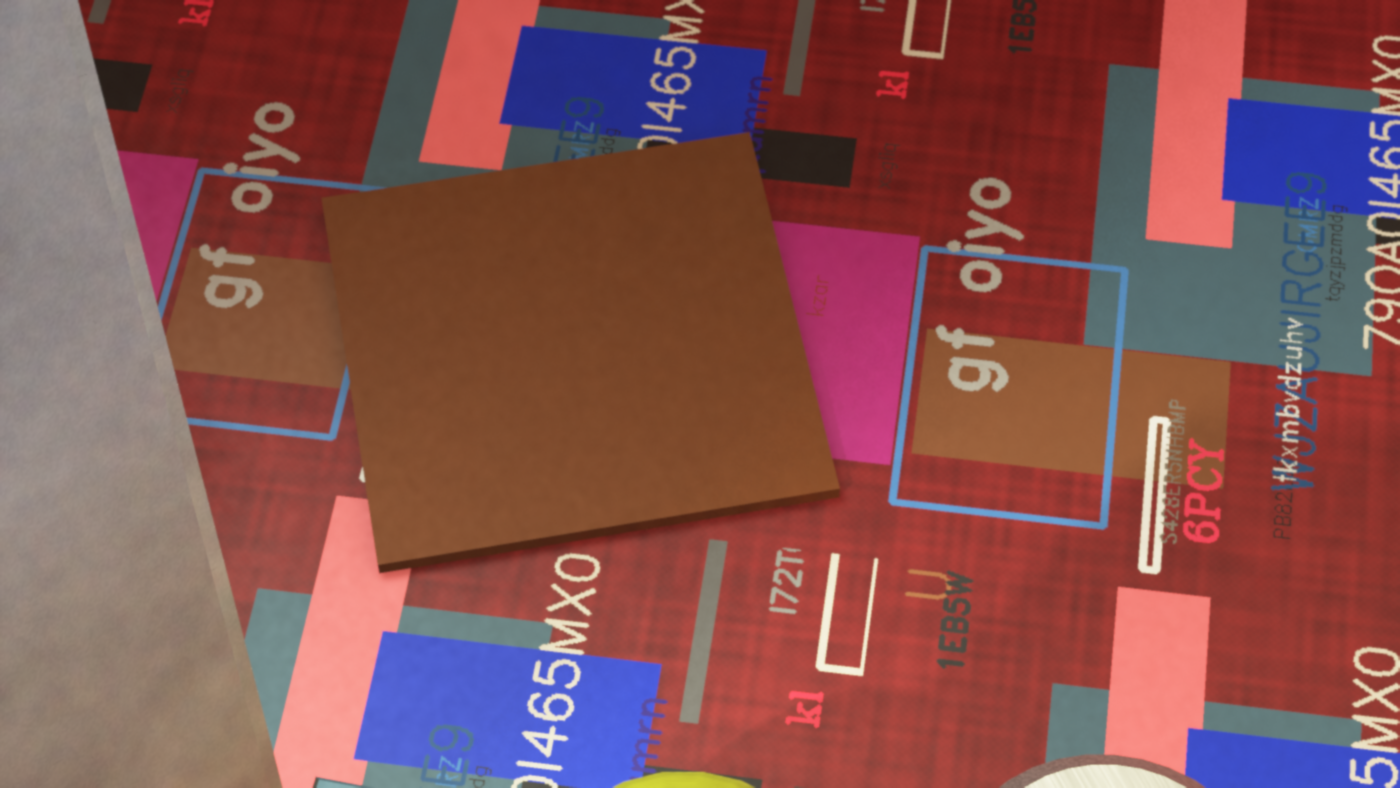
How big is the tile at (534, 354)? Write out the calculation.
Actual span ≈ 10.3 cm
Edge pixels: (350, 385), (794, 312)
Span in pixels = √((794 − 350)² + (385 − 312)²) = 450 px
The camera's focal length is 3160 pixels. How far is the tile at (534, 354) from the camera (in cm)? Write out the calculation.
Depth = focal length × actual span ÷ span in pixels = 3160 × 10.3 ÷ 450 = 72.3 cm
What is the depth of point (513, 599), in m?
0.686
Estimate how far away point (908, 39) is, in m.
0.774
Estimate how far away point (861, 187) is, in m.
0.749
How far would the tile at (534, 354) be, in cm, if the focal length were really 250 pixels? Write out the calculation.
Depth = focal length × actual span ÷ span in pixels = 250 × 10.3 ÷ 450 = 5.7 cm
